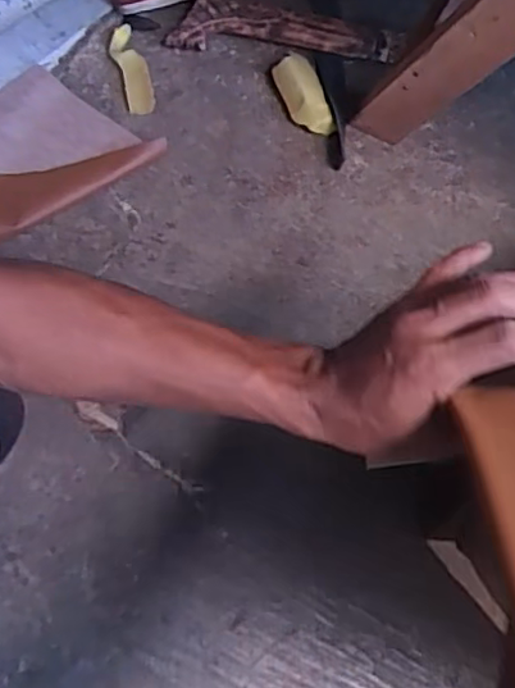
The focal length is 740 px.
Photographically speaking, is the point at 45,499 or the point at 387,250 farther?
the point at 387,250

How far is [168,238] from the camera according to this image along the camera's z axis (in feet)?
2.351

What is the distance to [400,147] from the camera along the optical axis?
753 millimetres

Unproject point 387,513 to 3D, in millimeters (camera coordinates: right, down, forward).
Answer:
(111, 137, 675)

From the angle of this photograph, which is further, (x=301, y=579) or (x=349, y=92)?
(x=349, y=92)

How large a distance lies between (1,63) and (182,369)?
44.5 cm

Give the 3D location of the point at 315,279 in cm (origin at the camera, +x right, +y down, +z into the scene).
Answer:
(5.7, -6.6, 71.8)

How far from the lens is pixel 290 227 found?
2.386ft

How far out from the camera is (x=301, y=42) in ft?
2.474

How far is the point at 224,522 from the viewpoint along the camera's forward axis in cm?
66.9

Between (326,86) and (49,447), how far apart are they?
46.4cm

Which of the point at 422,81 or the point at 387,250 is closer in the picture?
the point at 422,81

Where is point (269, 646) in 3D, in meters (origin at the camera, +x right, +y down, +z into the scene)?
(0.009, 0.233, 0.656)

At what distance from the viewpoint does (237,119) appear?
2.448ft

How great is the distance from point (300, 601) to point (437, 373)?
32.9 centimetres

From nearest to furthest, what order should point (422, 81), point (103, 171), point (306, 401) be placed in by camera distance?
point (306, 401), point (422, 81), point (103, 171)

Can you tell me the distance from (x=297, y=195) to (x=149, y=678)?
43.4 centimetres

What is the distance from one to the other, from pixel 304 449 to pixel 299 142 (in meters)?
0.302

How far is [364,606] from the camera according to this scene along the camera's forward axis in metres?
0.669

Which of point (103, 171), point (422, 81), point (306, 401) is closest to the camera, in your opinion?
point (306, 401)

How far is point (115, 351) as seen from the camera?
441 millimetres

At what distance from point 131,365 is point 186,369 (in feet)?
0.106

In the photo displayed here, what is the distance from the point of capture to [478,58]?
563 millimetres
